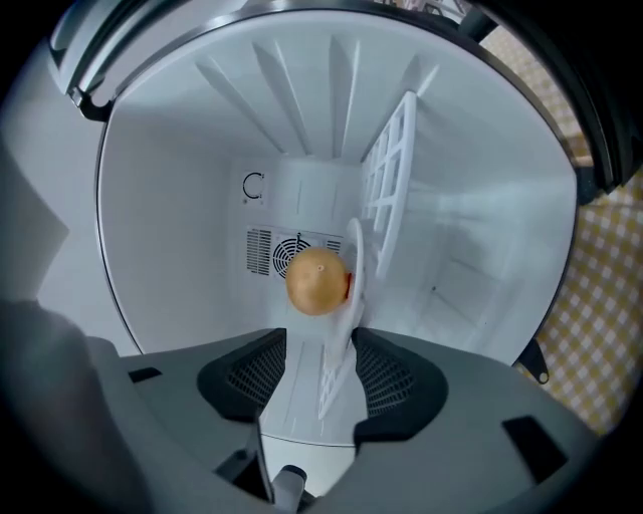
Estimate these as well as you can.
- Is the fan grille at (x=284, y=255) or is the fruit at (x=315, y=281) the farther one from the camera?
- The fan grille is more distant.
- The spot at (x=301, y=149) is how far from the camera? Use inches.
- The depth is 7.4 inches.
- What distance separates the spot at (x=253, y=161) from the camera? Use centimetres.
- About 23.2 centimetres.
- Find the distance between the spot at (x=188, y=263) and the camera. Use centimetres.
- About 18.0 centimetres.
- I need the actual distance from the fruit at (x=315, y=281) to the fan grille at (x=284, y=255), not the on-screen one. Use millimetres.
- Straight line: 169 millimetres.
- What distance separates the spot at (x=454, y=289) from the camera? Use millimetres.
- The camera is 184 millimetres from the spot at (x=454, y=289).
